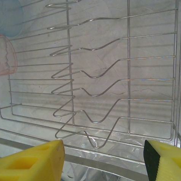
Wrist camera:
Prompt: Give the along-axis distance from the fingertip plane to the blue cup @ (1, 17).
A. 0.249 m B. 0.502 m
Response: A

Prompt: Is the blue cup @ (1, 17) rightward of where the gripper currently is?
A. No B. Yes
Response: A

